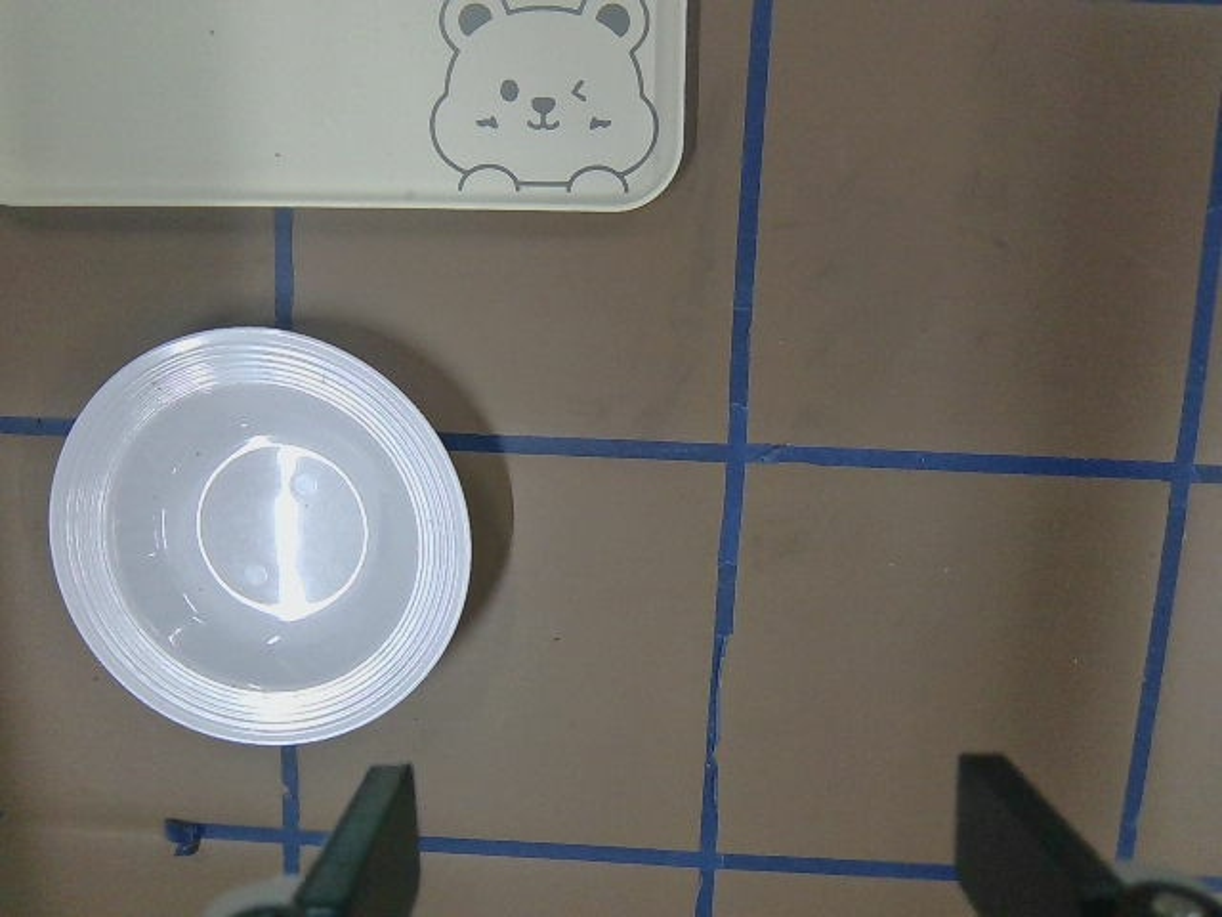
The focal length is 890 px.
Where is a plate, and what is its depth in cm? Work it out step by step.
Location: (260, 530)
Opposite edges: (50, 536), (468, 536)
Size in the image = 468 - 50 = 418 px
Physical size ≈ 22.1 cm
Distance from the camera = focal length * physical size / size in the image = 890 * 22.1 / 418 = 47.1 cm
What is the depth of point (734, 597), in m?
0.492
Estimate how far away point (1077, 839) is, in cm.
11.7
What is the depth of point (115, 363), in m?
0.483
